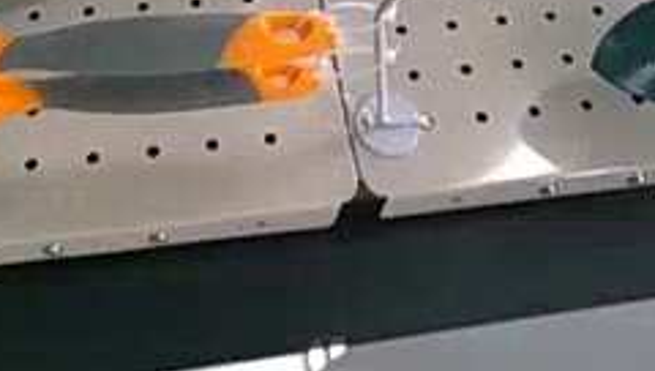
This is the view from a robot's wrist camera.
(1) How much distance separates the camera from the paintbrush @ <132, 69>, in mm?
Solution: 201
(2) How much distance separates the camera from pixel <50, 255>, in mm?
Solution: 269
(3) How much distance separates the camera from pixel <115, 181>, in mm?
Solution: 274
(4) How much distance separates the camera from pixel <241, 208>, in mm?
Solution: 279
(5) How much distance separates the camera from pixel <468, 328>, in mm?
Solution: 302
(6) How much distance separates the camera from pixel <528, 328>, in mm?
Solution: 307
